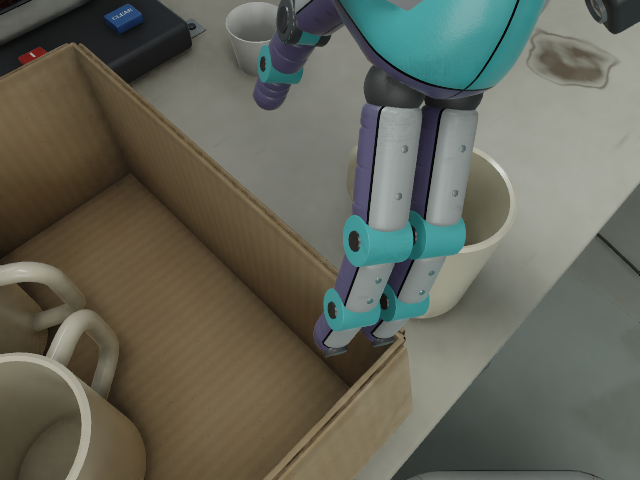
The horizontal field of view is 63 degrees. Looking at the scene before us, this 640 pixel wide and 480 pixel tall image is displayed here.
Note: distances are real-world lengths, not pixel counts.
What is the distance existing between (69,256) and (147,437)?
0.150 metres

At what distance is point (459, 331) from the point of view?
0.373m

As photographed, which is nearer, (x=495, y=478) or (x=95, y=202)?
(x=95, y=202)

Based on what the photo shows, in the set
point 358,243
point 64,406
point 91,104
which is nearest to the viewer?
point 358,243

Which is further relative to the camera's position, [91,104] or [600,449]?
[600,449]

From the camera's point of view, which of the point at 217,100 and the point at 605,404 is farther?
the point at 605,404

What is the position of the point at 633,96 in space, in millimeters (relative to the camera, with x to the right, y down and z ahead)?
(299, -137, 497)

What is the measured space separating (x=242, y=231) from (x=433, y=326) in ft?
0.525

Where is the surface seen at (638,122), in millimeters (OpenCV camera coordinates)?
(293, -108, 480)

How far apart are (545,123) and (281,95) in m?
0.333

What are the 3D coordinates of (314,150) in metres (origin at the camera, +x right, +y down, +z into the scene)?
(-0.005, -0.078, 0.452)

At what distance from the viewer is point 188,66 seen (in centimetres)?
50.0

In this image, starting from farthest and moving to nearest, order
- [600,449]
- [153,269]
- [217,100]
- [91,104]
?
[600,449]
[217,100]
[153,269]
[91,104]

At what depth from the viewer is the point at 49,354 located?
0.257m

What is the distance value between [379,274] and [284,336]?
0.736 ft

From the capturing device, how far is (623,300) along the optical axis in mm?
1383

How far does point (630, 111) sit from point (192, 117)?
40.5cm

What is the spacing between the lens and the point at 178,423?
1.088ft

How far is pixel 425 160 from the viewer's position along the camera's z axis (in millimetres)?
146

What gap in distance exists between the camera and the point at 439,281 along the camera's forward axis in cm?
31.7

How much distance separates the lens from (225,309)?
371 mm

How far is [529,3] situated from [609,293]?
1.484 m

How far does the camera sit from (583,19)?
0.553 m
